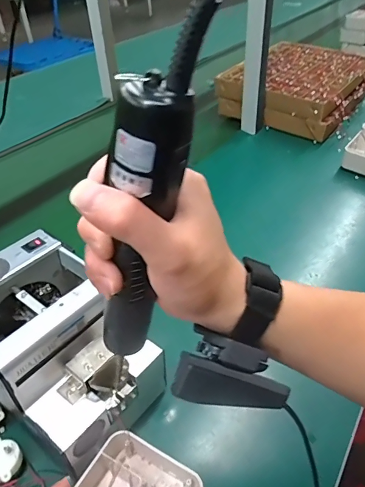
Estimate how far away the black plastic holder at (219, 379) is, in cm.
25.4
